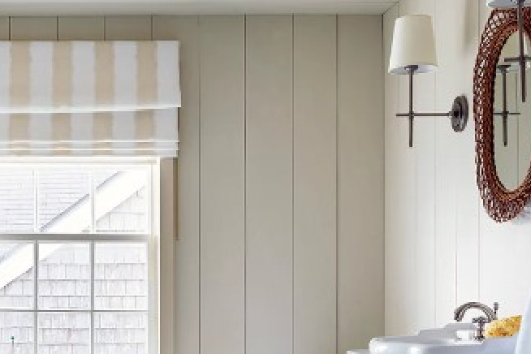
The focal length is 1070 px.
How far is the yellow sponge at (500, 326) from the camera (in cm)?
299.8
